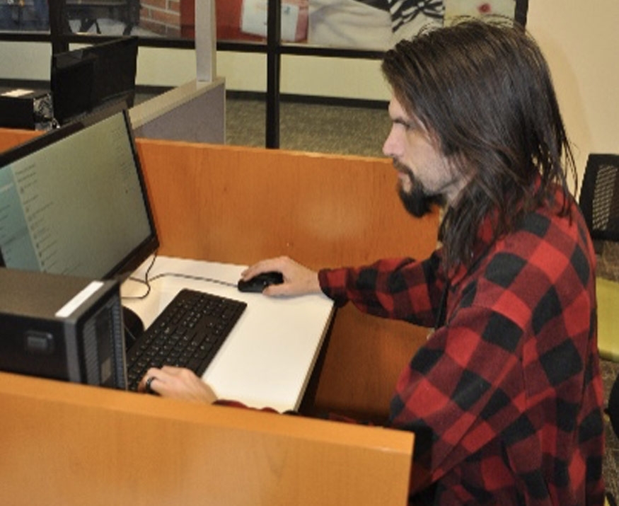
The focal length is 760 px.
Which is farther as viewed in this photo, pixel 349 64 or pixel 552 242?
pixel 349 64

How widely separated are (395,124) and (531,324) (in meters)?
0.37

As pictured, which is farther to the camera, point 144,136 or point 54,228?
point 144,136

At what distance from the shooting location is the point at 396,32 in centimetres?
419

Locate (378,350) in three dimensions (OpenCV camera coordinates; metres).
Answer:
(0.17, 0.24, 1.82)

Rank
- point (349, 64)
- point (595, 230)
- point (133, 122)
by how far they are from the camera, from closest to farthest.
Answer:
point (133, 122)
point (595, 230)
point (349, 64)

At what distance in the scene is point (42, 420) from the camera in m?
0.73

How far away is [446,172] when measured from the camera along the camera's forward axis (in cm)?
111

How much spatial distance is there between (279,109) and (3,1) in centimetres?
196

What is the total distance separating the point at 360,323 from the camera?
1803mm

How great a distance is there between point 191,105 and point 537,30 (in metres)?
2.00

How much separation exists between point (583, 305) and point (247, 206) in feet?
2.87

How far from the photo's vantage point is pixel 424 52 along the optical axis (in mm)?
1076

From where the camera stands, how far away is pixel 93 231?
1.36m

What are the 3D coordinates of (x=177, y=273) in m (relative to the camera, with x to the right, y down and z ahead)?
(-0.30, 0.05, 1.71)

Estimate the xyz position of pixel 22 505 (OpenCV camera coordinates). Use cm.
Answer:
(-30, 26, 78)

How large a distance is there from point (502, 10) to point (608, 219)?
1.97 m

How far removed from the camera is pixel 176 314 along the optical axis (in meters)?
1.45

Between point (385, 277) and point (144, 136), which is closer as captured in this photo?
point (385, 277)

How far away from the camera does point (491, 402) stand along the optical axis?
0.97 metres

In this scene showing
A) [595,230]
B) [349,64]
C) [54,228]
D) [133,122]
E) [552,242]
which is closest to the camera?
[552,242]

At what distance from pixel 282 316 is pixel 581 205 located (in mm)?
1207

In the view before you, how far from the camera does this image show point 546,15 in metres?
3.52
